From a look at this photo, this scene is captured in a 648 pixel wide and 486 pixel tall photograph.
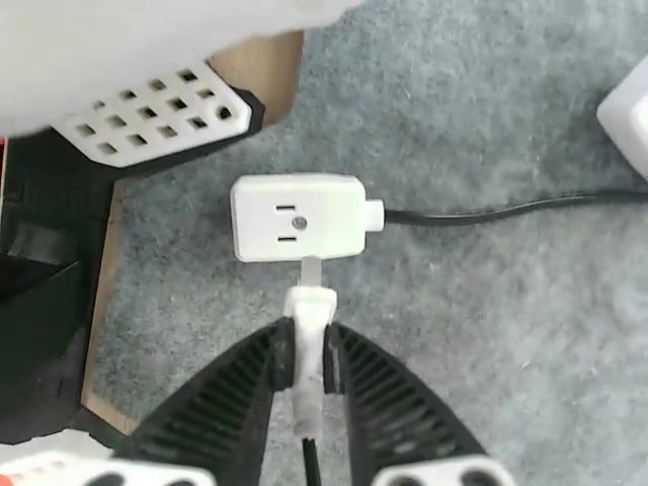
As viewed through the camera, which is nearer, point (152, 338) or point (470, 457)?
point (470, 457)

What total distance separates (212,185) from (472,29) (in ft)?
0.37

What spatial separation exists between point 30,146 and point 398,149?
0.13 meters

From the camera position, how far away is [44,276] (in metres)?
0.16

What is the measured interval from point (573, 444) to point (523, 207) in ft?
0.44

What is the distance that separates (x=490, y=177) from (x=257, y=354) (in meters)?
0.12

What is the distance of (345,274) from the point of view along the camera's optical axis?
0.628 feet

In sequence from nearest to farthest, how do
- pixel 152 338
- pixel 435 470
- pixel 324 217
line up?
pixel 435 470, pixel 324 217, pixel 152 338

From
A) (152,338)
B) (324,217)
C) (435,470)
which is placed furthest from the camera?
(152,338)

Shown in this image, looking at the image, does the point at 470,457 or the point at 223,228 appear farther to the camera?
the point at 223,228

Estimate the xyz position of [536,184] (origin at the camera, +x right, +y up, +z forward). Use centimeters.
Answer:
(8.3, 2.4, 18.9)

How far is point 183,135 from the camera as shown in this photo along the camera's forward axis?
0.16 metres

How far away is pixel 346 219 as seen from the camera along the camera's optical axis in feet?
0.54

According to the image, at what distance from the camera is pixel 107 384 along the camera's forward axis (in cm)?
19.4

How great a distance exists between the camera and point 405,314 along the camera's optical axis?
20.0 cm

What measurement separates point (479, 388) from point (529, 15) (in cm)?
15.9

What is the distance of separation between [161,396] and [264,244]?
89 millimetres

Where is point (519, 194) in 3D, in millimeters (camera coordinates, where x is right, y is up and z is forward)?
(77, 20, 189)

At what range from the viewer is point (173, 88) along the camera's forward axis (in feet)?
0.49

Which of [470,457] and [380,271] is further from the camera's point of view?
[380,271]

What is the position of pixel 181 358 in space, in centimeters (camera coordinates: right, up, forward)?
(-6.5, -4.9, 19.5)

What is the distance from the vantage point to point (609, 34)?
175 millimetres

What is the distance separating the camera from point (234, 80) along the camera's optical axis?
0.549 ft
